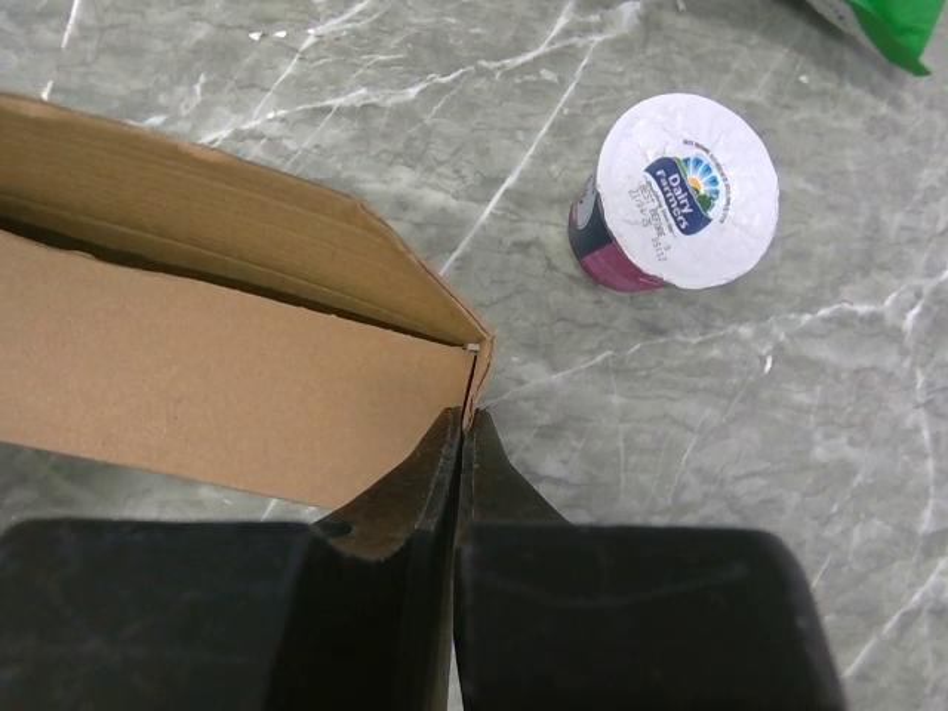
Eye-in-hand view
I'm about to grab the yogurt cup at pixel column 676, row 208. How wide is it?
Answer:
Side to side, the width of the yogurt cup at pixel column 676, row 208 is about 7.4 cm.
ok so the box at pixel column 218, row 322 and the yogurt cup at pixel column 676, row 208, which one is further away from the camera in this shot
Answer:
From the camera's viewpoint, the farther of the box at pixel column 218, row 322 and the yogurt cup at pixel column 676, row 208 is the yogurt cup.
